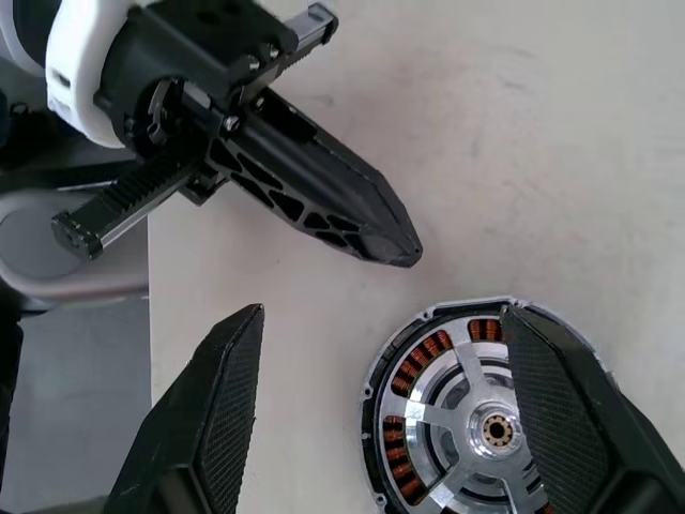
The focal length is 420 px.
**Question:** Checking: how far is the spot at pixel (406, 426) from my camera right now?
**Answer:** The spot at pixel (406, 426) is at a depth of 0.149 meters.

**Question:** Checking: how far is the spot at pixel (556, 275) from my camera right now?
**Answer:** The spot at pixel (556, 275) is at a depth of 0.175 meters.

**Question:** Checking: how far is the spot at pixel (301, 478) from my camera right now?
**Answer:** The spot at pixel (301, 478) is at a depth of 0.154 meters.

**Question:** Checking: how far is the spot at pixel (330, 357) from my camera right now?
**Answer:** The spot at pixel (330, 357) is at a depth of 0.167 meters.

**Question:** Checking: how far is the spot at pixel (125, 102) from my camera right now?
**Answer:** The spot at pixel (125, 102) is at a depth of 0.122 meters.

**Question:** Checking: how far is the spot at pixel (285, 296) from my camera right now?
**Answer:** The spot at pixel (285, 296) is at a depth of 0.174 meters.

**Question:** distance camera the spot at pixel (527, 42)
**Answer:** Along the camera's viewing axis, the spot at pixel (527, 42) is 0.211 meters out.

